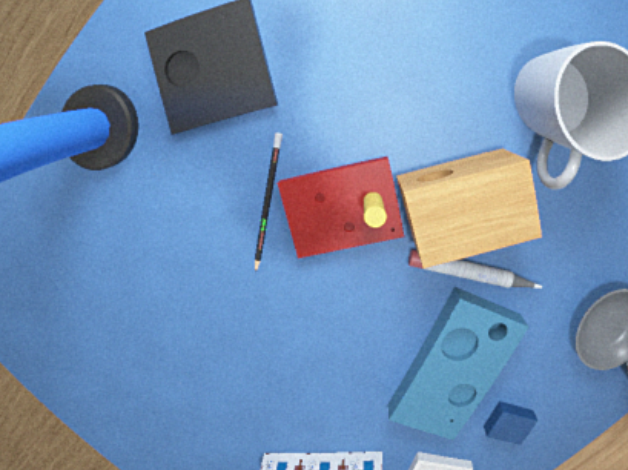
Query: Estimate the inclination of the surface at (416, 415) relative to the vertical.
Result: 90°
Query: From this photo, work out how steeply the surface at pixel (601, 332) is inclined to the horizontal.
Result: 0°
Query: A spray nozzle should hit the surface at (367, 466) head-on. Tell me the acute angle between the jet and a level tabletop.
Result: 0°
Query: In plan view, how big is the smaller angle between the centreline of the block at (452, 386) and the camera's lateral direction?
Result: 69°
